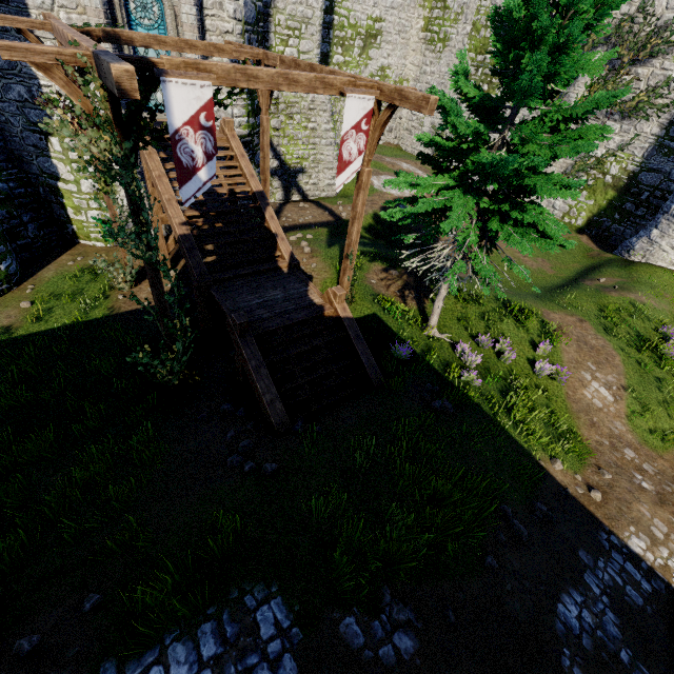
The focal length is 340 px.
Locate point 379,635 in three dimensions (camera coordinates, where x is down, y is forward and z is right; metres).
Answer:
(3.95, 4.45, 0.56)

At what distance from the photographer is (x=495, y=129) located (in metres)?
8.57

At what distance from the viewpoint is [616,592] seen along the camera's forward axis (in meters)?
6.68

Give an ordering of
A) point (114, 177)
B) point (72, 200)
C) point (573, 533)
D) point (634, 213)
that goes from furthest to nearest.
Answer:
point (634, 213) > point (72, 200) > point (573, 533) > point (114, 177)

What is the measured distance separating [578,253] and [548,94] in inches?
653

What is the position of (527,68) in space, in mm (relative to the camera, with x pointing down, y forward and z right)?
(-5375, 6758, 3812)

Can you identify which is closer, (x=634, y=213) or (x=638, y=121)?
(x=638, y=121)

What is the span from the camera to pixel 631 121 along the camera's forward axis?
20.6 metres

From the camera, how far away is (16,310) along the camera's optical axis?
460 inches

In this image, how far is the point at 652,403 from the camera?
1176 cm

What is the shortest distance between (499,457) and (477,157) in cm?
721

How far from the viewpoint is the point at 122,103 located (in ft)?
40.6

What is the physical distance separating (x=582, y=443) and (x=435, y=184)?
887 centimetres

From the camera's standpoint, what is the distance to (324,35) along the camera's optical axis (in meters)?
25.8

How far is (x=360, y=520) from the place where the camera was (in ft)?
18.4

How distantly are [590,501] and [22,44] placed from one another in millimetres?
14150

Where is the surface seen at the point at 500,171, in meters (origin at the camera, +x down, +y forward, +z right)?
(-3.85, 7.83, 3.81)

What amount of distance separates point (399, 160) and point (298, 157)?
12.9 meters

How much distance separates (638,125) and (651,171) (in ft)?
9.27

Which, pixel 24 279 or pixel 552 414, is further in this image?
pixel 24 279

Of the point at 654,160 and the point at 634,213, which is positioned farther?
the point at 634,213

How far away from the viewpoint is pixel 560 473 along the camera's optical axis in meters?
8.98

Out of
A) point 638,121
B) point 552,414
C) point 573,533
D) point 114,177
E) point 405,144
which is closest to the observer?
point 114,177
